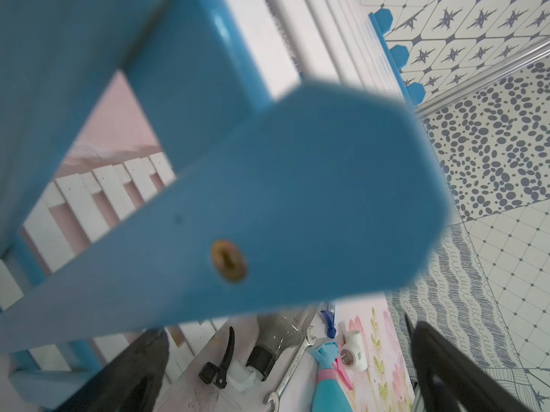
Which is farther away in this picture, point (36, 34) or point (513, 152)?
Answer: point (513, 152)
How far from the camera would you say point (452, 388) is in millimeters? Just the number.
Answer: 73
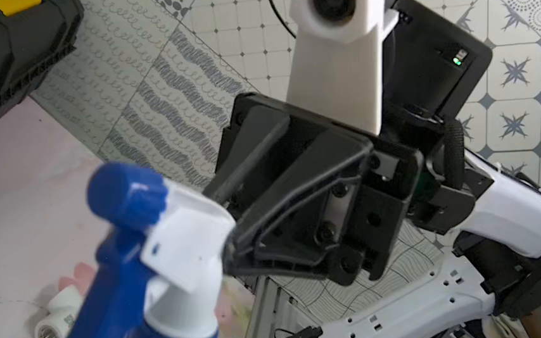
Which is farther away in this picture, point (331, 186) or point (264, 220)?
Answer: point (331, 186)
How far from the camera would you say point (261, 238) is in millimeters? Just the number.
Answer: 161
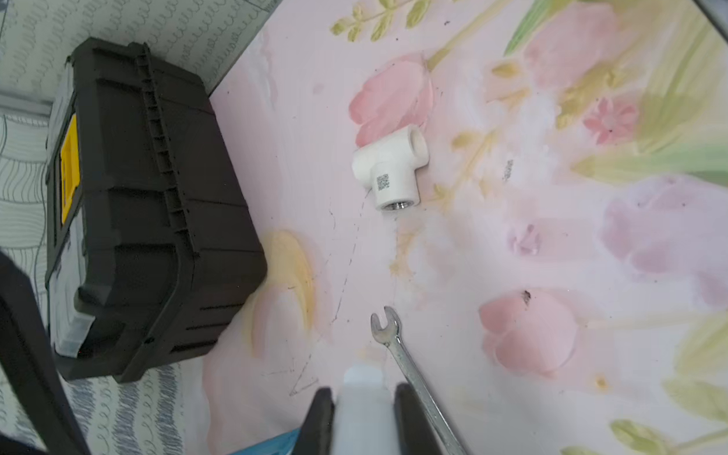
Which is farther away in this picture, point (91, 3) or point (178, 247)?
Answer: point (91, 3)
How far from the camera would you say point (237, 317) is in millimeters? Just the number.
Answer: 522
